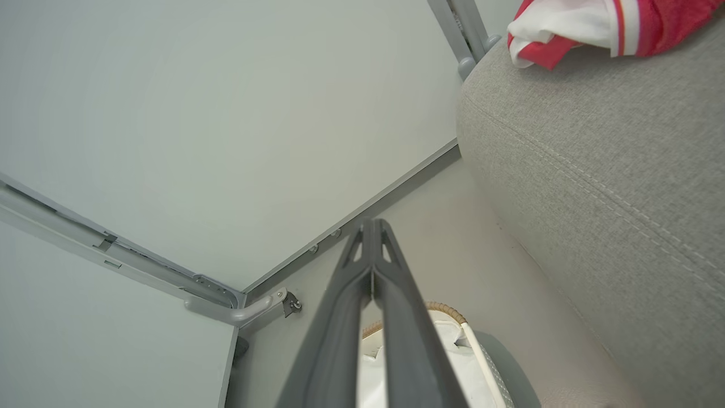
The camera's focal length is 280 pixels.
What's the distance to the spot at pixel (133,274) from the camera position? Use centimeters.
72.4 centimetres

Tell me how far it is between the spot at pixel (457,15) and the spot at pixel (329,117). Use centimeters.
32.9 centimetres

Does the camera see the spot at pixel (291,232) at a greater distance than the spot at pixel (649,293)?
Yes

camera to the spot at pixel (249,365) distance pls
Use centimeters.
85.8 centimetres

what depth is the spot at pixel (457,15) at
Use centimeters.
54.0 centimetres

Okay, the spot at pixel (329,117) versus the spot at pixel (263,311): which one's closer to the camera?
The spot at pixel (329,117)

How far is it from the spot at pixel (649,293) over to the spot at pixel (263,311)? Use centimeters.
86.2 centimetres

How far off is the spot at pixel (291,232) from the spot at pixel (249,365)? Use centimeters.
43.5 centimetres

